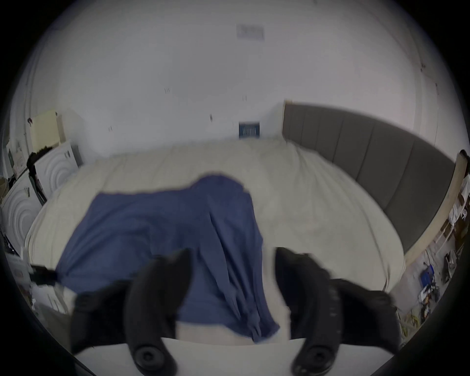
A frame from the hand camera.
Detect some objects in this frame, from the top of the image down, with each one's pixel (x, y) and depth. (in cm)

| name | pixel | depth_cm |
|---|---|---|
| blue object | [246, 130] | 108.5 |
| blue object | [213, 217] | 31.9 |

